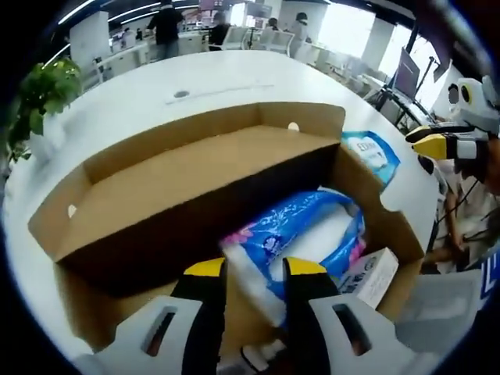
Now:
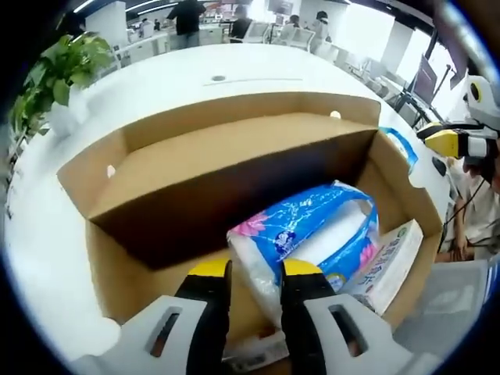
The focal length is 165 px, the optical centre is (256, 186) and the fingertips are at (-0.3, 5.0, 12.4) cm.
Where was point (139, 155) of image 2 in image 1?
[101, 188]
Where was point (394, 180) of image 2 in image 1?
[367, 195]
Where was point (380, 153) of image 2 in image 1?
[347, 168]
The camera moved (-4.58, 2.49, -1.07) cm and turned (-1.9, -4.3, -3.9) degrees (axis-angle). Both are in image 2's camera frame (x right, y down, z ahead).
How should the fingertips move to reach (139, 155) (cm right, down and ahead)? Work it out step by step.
Match in image 1: (101, 188)
Lens distortion: too large to triangulate
Estimated depth ≈ 15.2 cm
Right of the camera ≈ -13.3 cm
Down from the camera ≈ -3.5 cm
Offset = (right, down, depth) - fingertips = (-13.3, -3.5, 15.2) - (-0.3, 5.0, 12.4) = (-13.0, -8.5, 2.8) cm
Would closing now pinch that exact spot? no
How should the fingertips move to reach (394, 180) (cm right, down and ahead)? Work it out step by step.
Match in image 1: (367, 195)
Lens distortion: too large to triangulate
Estimated depth ≈ 14.9 cm
Right of the camera ≈ 16.8 cm
Down from the camera ≈ -0.7 cm
Offset = (right, down, depth) - fingertips = (16.8, -0.7, 14.9) - (-0.3, 5.0, 12.4) = (17.1, -5.7, 2.5) cm
Would closing now pinch that exact spot? no
